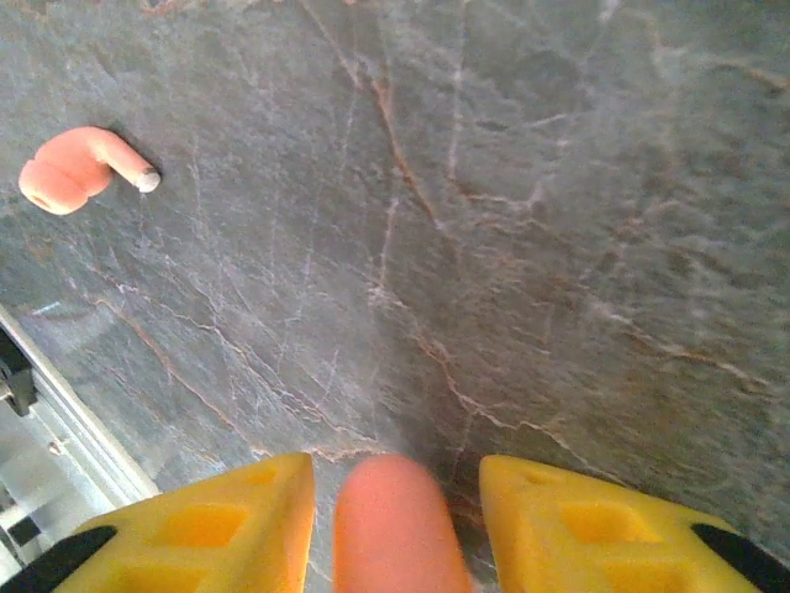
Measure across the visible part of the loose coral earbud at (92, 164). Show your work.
True size ≈ 2.9 cm
Endpoints: (18, 185), (137, 153)
Size in the image = √((137 - 18)² + (185 - 153)²) = 123 px
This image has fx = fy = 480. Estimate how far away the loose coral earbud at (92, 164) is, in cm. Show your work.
Distance = focal length · true size / size in the image = 480 · 2.9 / 123 = 11.3 cm
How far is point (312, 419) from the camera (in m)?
0.120
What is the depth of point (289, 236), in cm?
9.6
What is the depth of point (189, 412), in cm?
16.6
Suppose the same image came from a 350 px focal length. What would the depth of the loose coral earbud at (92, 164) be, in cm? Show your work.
Distance = focal length · true size / size in the image = 350 · 2.9 / 123 = 8.3 cm
